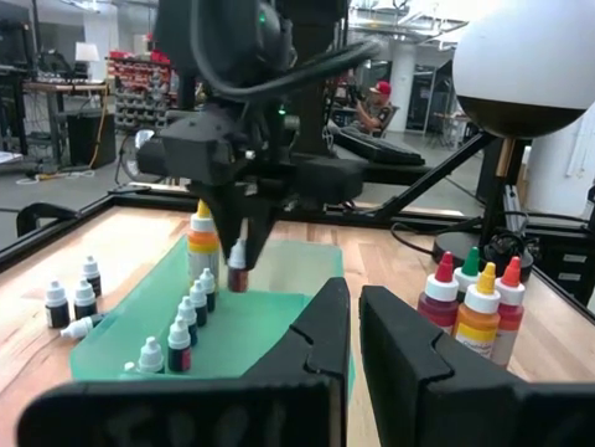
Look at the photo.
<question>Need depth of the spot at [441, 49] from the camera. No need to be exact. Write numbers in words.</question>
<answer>four thousand two hundred twenty-six millimetres</answer>
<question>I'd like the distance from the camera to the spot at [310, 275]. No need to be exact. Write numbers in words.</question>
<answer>five hundred eighty-nine millimetres</answer>
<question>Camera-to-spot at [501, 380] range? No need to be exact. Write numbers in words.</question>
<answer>fifty-seven millimetres</answer>
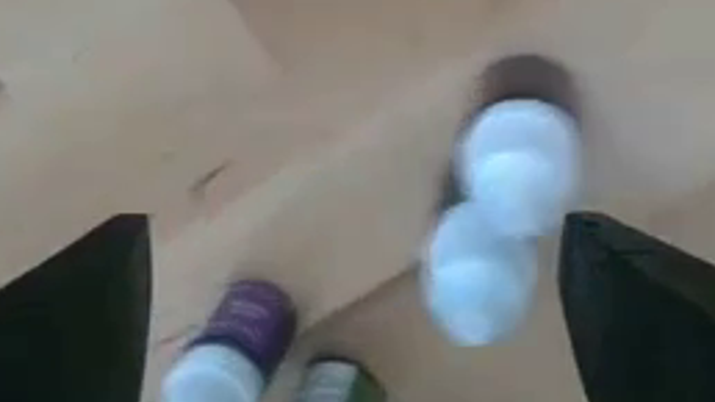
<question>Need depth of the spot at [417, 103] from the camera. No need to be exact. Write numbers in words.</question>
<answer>one hundred seventy-two millimetres</answer>
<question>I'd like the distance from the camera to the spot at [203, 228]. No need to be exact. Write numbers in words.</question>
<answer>one hundred ninety-four millimetres</answer>
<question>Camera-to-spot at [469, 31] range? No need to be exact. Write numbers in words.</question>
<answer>one hundred sixty-four millimetres</answer>
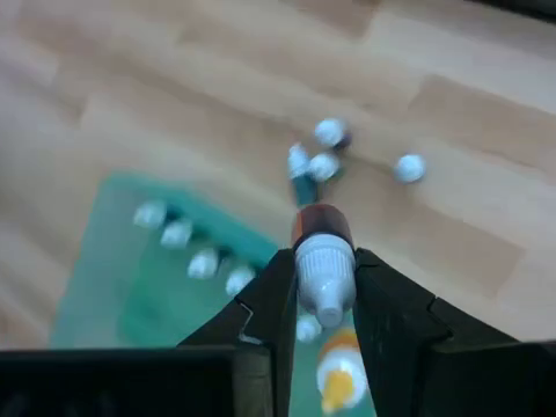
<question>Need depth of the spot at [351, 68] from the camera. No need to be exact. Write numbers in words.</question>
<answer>two hundred eighty-seven millimetres</answer>
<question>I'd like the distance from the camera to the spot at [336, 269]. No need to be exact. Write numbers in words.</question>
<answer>ninety-five millimetres</answer>
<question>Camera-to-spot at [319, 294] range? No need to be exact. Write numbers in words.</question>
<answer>ninety-two millimetres</answer>
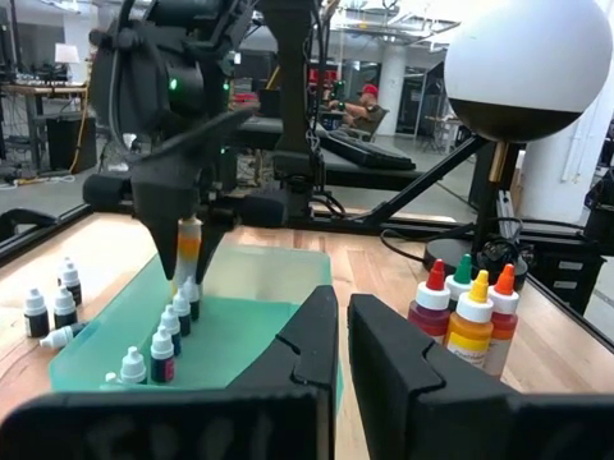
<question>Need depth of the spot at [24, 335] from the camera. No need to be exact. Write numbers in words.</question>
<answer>four hundred fifty-four millimetres</answer>
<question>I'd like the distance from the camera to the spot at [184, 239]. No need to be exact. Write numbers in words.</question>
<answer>four hundred forty-three millimetres</answer>
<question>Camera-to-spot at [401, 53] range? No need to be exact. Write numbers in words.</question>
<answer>four thousand three hundred forty-six millimetres</answer>
